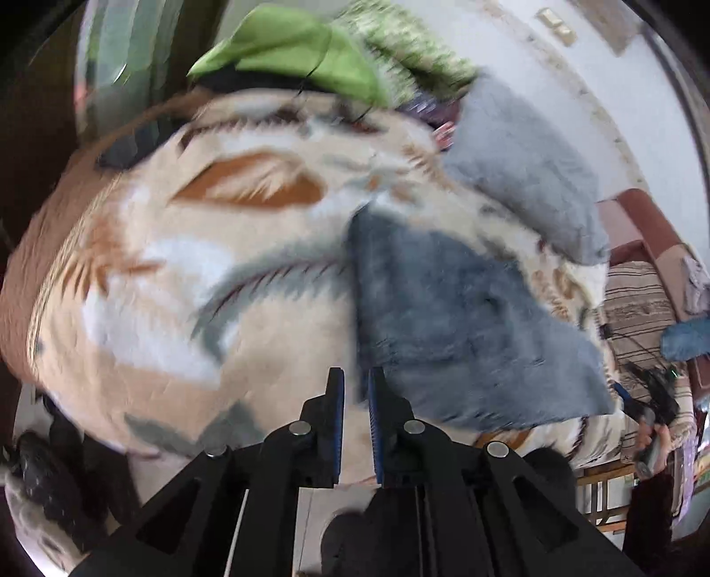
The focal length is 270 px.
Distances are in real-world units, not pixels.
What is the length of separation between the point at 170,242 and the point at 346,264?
0.153 meters

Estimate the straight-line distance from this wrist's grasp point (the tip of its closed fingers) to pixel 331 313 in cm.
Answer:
8.9

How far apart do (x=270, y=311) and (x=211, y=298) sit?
0.045 meters

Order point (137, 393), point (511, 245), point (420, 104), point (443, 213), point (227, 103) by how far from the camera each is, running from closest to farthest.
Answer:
1. point (137, 393)
2. point (227, 103)
3. point (443, 213)
4. point (511, 245)
5. point (420, 104)

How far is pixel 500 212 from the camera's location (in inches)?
22.13

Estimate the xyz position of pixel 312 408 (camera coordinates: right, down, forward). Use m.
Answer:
(-0.015, 0.037, 0.094)

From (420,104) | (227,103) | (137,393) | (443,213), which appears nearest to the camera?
(137,393)

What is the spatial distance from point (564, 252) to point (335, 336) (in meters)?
0.816

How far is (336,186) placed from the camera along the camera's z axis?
30.3cm

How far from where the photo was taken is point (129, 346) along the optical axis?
137mm

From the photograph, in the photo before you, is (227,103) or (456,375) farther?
(227,103)

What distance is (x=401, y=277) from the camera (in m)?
0.219

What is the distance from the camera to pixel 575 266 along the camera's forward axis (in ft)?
2.099

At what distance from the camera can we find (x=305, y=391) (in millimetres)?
181

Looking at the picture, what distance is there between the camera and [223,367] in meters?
0.162

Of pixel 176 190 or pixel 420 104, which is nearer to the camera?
pixel 176 190

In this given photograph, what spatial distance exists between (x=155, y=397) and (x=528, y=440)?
40.5 cm

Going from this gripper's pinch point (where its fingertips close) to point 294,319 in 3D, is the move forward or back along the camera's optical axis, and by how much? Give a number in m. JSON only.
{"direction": "forward", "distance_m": 0.067}

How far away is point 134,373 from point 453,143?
697 millimetres

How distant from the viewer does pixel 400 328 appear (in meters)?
0.201

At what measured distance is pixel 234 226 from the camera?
20.9cm

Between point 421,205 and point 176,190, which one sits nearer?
point 176,190

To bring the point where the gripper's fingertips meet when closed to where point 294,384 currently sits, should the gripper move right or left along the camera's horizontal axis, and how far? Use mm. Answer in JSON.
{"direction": "left", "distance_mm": 40}

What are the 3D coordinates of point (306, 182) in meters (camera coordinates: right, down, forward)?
(-0.052, -0.136, 0.276)

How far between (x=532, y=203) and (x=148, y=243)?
29.61 inches

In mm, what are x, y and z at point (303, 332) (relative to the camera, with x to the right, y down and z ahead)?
(-37, 20, 196)

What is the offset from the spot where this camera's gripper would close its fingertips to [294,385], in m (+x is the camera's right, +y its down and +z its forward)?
(-0.040, 0.020, 0.048)
